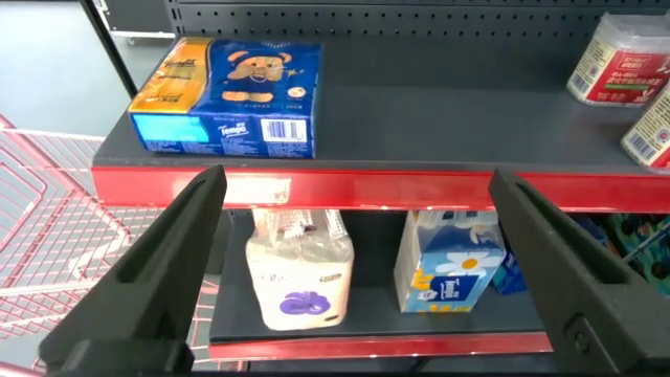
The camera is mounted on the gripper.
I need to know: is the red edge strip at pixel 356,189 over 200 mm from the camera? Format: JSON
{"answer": true}
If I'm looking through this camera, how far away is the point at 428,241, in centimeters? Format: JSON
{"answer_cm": 54.9}
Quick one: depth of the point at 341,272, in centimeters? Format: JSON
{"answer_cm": 56.4}
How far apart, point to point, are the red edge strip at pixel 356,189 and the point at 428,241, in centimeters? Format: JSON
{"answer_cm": 26.0}
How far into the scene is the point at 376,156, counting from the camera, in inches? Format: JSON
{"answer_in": 13.8}
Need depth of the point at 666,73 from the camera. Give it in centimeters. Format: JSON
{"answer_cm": 38.2}
